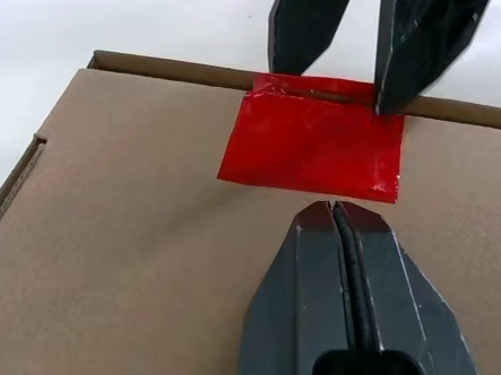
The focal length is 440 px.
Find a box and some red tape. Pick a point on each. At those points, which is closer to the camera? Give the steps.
Box: at (95, 294), depth ≈ 9.4 cm
Red tape: at (299, 142), depth ≈ 12.1 cm
Comparison: 9.4 < 12.1
Closer to the camera: box
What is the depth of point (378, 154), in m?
0.12
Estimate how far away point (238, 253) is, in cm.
10.1
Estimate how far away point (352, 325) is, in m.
0.06
